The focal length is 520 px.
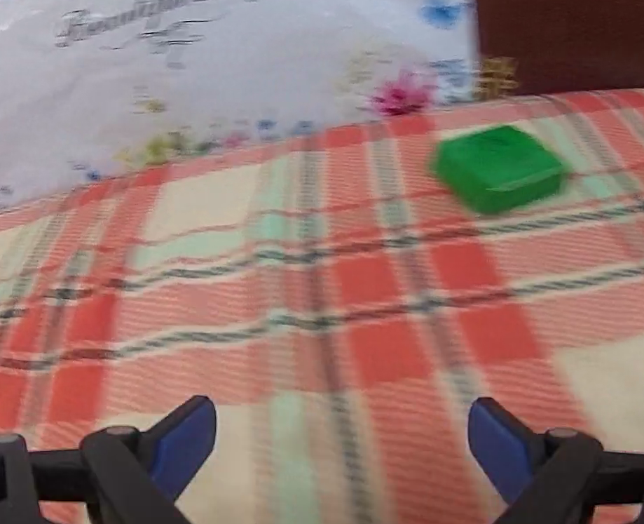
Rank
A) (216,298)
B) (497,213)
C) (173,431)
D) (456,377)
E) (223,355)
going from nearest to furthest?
(173,431) → (456,377) → (223,355) → (216,298) → (497,213)

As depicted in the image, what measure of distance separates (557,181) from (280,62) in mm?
218

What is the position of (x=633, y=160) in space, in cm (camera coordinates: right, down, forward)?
(20.2, -6.8, 29.3)

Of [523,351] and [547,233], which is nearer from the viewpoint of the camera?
[523,351]

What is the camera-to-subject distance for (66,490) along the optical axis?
0.082 m

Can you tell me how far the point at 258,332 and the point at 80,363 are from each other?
3.53 inches

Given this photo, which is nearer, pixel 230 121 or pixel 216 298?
pixel 216 298

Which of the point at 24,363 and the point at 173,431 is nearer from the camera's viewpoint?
the point at 173,431

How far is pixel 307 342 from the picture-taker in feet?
0.712

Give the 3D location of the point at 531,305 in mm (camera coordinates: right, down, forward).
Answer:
(91, 18, 215)

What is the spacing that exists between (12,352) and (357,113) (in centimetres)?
29.9

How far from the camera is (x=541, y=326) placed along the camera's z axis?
20.5 cm

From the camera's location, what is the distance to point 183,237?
29.3 cm

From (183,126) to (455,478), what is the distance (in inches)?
13.12

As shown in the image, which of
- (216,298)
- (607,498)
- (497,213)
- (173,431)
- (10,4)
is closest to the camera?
(607,498)

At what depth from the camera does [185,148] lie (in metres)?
0.406

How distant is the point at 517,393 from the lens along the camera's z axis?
18.0cm

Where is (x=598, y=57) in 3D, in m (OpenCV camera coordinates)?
(0.236, -0.179, 0.381)

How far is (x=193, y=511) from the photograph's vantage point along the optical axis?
162 millimetres

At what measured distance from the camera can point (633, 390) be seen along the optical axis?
17.0 centimetres

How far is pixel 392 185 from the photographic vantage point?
0.304 meters

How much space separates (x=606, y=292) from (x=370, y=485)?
0.140m

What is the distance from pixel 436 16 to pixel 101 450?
374mm
